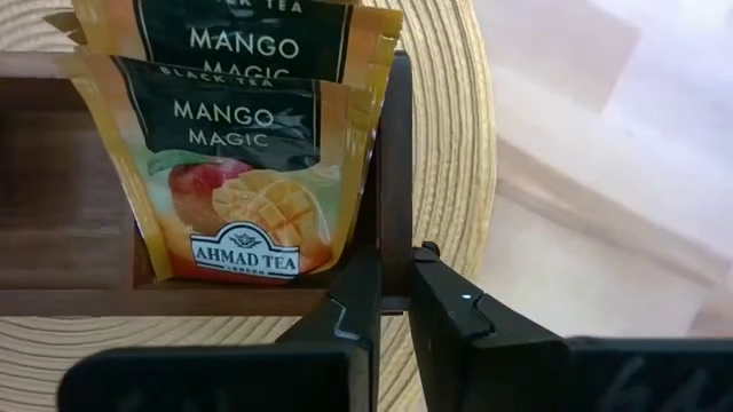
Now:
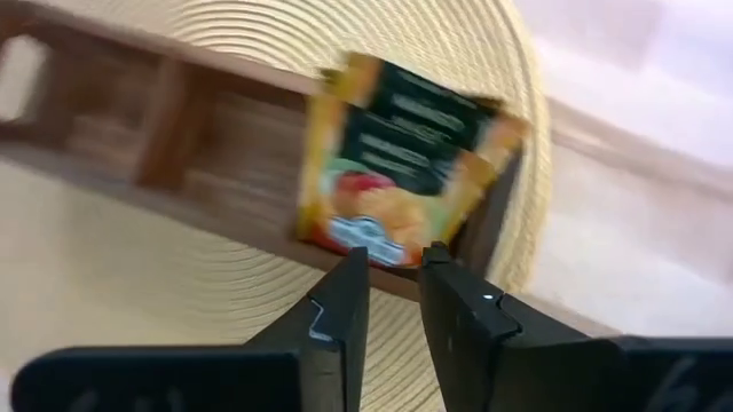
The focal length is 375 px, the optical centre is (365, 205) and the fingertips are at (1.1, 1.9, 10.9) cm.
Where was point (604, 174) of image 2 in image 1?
[550, 236]
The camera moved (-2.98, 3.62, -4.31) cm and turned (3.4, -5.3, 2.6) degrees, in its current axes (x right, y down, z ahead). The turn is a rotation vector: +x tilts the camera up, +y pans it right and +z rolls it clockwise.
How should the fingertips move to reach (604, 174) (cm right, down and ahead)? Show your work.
Match in image 1: (550, 236)
Lens distortion: small
With the camera's turn undone = (550, 236) rotated by (-3.4, 5.3, -2.6) degrees = (599, 251)
Disparity in y = 251 - 174 = 77 px
Pixels from centre = 251 - 205 = 46 px
Depth = (focal length * move down - pixels from centre * move ahead) / disparity = (375 * 3.62 - 46 * (-4.31)) / 77 = (1357.5 - (-198.26)) / 77 = 1555.76 / 77 = 20.2 cm
Right of the camera ≈ 13.0 cm
Down from the camera ≈ -1.7 cm
From the fingertips = (right, down, depth) - fingertips = (13.0, -1.7, 20.2) - (1.1, 1.9, 10.9) = (11.9, -3.6, 9.3) cm
Between the fingers? no
